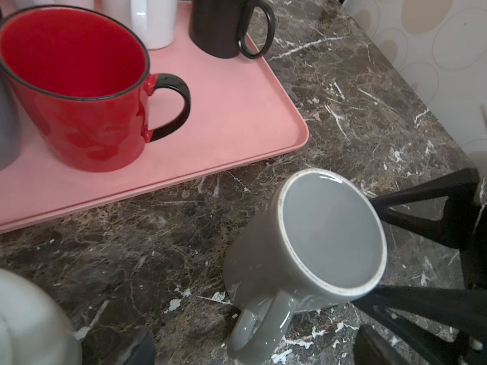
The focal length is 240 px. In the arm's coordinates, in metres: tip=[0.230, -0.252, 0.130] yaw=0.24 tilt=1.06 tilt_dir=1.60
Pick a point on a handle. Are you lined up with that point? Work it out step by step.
Handle: pixel (273, 323)
Spot straight below the gripper: (198, 350)
Error right in the picture ≈ 0.025 m
Error up in the picture ≈ 0.009 m
Picture right, in the arm's axes = (cos(yaw), sin(yaw)) = (cos(0.24), sin(0.24)) = (0.971, 0.238)
Picture up, in the arm's axes = (-sin(yaw), cos(yaw)) = (-0.238, 0.971)
Move = error right × picture right + error up × picture up = 0.025 × (0.971, 0.238) + 0.009 × (-0.238, 0.971) = (0.022, 0.015) m
Goal = tip + move = (0.230, -0.252) + (0.022, 0.015) = (0.252, -0.237) m
Length of the move = √(0.022² + 0.015²) = 0.027 m
Lined up (within 0.02 m)? 0.027 ≥ 0.02, so no
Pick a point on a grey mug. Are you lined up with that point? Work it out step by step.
Grey mug: pixel (285, 255)
Spot straight below the gripper: (198, 350)
Error right in the picture ≈ 0.021 m
Error up in the picture ≈ 0.036 m
Picture right, in the arm's axes = (cos(yaw), sin(yaw)) = (cos(0.24), sin(0.24)) = (0.971, 0.238)
Picture up, in the arm's axes = (-sin(yaw), cos(yaw)) = (-0.238, 0.971)
Move = error right × picture right + error up × picture up = 0.021 × (0.971, 0.238) + 0.036 × (-0.238, 0.971) = (0.012, 0.040) m
Goal = tip + move = (0.230, -0.252) + (0.012, 0.040) = (0.242, -0.212) m
Length of the move = √(0.012² + 0.040²) = 0.042 m
Lined up (within 0.02 m)? 0.042 ≥ 0.02, so no
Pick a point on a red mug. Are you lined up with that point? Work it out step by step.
Red mug: pixel (71, 59)
Spot straight below the gripper: (198, 350)
Error right in the picture ≈ -0.133 m
Error up in the picture ≈ 0.187 m
Picture right, in the arm's axes = (cos(yaw), sin(yaw)) = (cos(0.24), sin(0.24)) = (0.971, 0.238)
Picture up, in the arm's axes = (-sin(yaw), cos(yaw)) = (-0.238, 0.971)
Move = error right × picture right + error up × picture up = -0.133 × (0.971, 0.238) + 0.187 × (-0.238, 0.971) = (-0.174, 0.150) m
Goal = tip + move = (0.230, -0.252) + (-0.174, 0.150) = (0.056, -0.102) m
Length of the move = √((-0.174)² + 0.150²) = 0.230 m
Lined up (within 0.02 m)? 0.230 ≥ 0.02, so no
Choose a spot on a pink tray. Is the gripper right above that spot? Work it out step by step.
Pink tray: pixel (244, 126)
Spot straight below the gripper: (198, 350)
Error right in the picture ≈ 0.031 m
Error up in the picture ≈ 0.230 m
Picture right, in the arm's axes = (cos(yaw), sin(yaw)) = (cos(0.24), sin(0.24)) = (0.971, 0.238)
Picture up, in the arm's axes = (-sin(yaw), cos(yaw)) = (-0.238, 0.971)
Move = error right × picture right + error up × picture up = 0.031 × (0.971, 0.238) + 0.230 × (-0.238, 0.971) = (-0.025, 0.231) m
Goal = tip + move = (0.230, -0.252) + (-0.025, 0.231) = (0.205, -0.021) m
Length of the move = √((-0.025)² + 0.231²) = 0.232 m
Lined up (within 0.02 m)? 0.232 ≥ 0.02, so no
